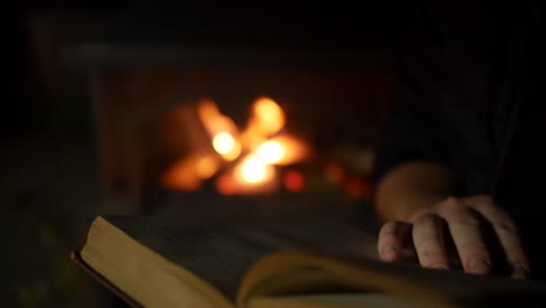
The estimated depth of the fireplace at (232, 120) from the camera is 7.8 ft.
